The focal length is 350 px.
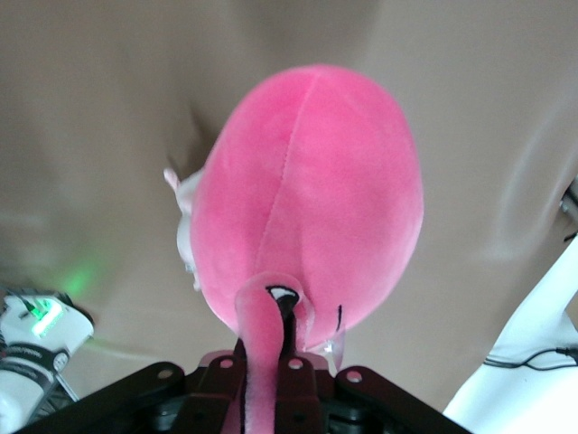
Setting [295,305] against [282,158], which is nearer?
[295,305]

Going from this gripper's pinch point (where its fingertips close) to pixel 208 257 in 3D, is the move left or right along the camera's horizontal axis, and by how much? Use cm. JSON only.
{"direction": "left", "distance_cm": 3.0}

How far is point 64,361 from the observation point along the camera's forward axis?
77.8 cm

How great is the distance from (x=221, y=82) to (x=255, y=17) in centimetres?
9.3

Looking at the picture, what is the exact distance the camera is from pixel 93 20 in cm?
43.4

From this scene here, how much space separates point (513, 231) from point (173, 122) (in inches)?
21.55

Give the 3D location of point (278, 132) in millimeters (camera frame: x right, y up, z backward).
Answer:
(-6, 42, -168)

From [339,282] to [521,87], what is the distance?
1.321ft

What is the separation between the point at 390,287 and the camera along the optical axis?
192mm

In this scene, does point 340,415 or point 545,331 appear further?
point 545,331

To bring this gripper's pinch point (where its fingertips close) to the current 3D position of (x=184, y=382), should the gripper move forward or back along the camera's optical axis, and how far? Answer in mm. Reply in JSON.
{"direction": "back", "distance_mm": 51}

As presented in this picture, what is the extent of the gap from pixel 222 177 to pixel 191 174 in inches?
16.51

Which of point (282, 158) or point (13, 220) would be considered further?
point (13, 220)

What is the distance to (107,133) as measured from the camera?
538 mm

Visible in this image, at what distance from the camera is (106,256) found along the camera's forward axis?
726 mm

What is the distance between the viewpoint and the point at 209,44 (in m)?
0.43

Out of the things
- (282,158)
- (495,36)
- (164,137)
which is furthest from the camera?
(164,137)

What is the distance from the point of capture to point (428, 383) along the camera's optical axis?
87.9 centimetres

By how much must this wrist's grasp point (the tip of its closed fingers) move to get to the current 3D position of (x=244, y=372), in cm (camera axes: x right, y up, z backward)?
(-0.5, 1.2, 4.8)

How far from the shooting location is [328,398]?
109mm

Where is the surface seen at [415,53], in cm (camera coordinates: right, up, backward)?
(14.6, 19.5, -40.7)

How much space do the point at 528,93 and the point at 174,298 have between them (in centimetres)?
74.0

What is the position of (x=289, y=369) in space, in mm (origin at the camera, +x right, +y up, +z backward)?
(-1, -50, -117)

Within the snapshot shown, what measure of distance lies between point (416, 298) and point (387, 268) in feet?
1.80

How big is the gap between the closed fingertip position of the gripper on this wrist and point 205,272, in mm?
50

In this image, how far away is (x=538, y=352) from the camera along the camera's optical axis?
2.422ft

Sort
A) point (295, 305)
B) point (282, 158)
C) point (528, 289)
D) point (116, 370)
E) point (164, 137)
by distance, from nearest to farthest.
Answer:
point (295, 305) < point (282, 158) < point (164, 137) < point (528, 289) < point (116, 370)
